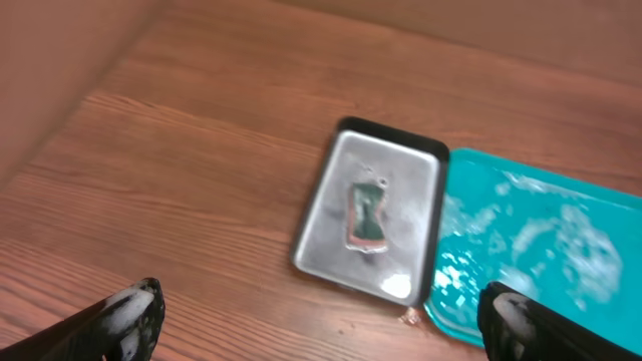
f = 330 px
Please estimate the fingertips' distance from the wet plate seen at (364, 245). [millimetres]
371
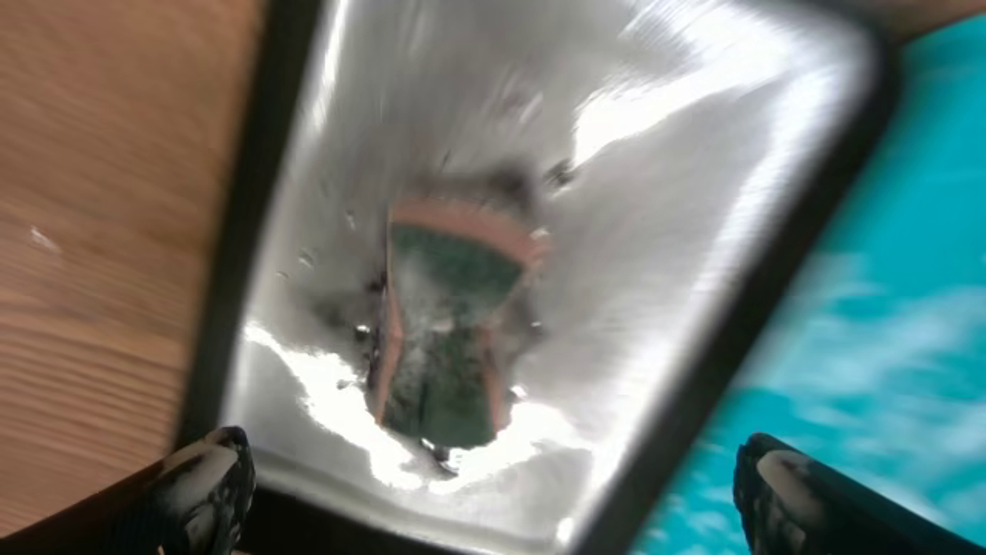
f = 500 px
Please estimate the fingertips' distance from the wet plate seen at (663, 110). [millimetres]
137
